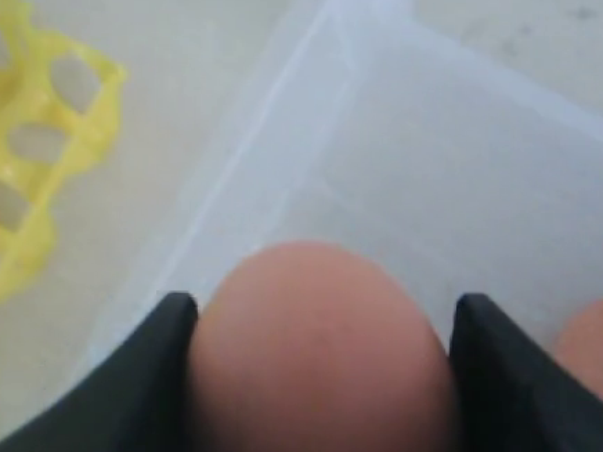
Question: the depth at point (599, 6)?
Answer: 22.4 centimeters

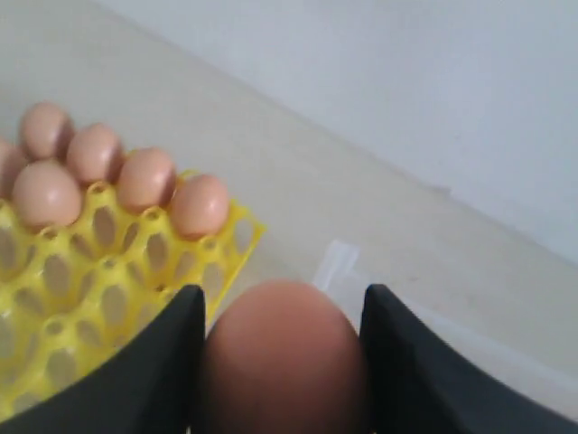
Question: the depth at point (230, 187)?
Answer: 42.9 centimeters

